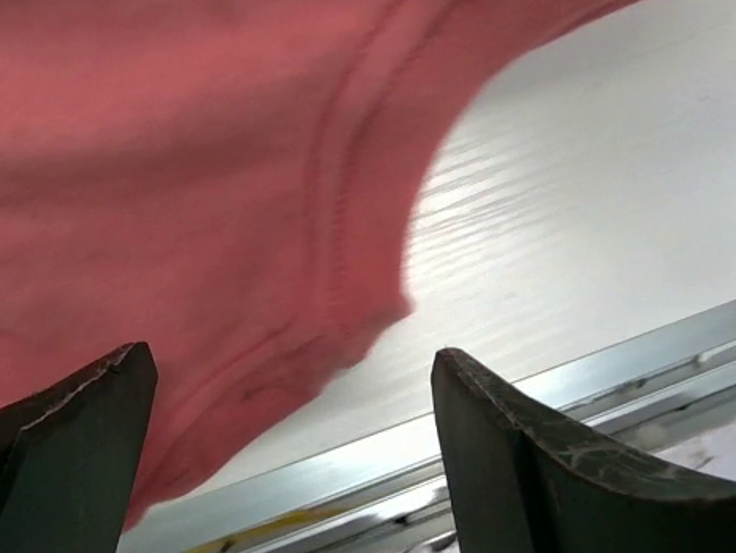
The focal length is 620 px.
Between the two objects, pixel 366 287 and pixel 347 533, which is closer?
pixel 366 287

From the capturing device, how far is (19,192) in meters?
0.157

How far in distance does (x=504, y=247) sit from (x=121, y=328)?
12.0cm

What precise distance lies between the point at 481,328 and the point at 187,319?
9.4 centimetres

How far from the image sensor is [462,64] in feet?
0.598

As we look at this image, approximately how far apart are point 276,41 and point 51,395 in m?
0.107

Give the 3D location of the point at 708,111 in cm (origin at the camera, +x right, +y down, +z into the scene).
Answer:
(10.7, -5.2, 20.6)

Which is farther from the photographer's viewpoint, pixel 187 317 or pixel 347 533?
pixel 347 533

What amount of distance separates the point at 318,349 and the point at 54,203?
8.7 centimetres

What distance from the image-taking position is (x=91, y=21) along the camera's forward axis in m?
0.151

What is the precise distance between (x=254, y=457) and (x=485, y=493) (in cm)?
11.0

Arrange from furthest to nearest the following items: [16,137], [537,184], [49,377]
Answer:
[537,184]
[49,377]
[16,137]

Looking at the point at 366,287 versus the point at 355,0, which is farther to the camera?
the point at 366,287

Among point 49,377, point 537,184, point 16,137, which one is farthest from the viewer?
point 537,184

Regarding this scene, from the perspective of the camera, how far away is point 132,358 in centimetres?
13.3

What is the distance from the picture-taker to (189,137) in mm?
162

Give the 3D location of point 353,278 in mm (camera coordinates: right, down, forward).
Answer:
(-5, 1, 189)

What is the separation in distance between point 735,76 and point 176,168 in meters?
0.175

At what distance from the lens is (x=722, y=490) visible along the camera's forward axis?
2.63 inches

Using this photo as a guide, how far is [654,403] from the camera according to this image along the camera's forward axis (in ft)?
0.762

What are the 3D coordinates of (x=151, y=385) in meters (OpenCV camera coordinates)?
(-0.053, 0.027, 0.149)

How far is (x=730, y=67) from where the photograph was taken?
0.204 metres

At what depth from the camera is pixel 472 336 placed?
0.674 ft
